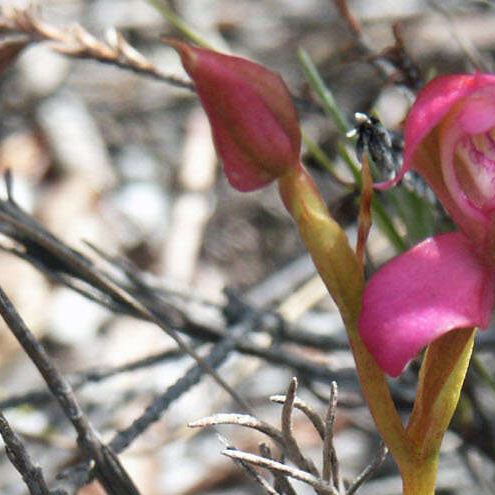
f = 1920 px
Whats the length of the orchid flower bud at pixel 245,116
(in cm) around 1.4 centimeters
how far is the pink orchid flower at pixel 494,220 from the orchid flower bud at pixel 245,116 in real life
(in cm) I get 2.3 centimeters.
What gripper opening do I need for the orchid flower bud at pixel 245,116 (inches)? I'd estimate 0.3 inches.
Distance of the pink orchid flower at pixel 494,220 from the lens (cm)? Around 16.3 centimeters.
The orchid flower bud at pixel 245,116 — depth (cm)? I'd say 16.5 centimeters.
